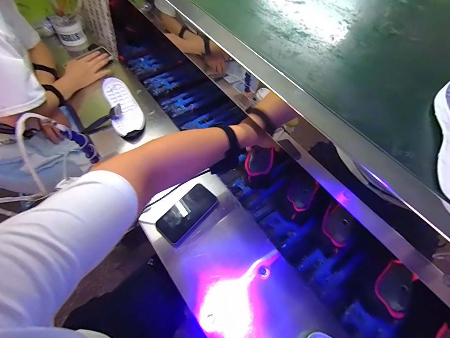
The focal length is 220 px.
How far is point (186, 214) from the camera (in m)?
0.565
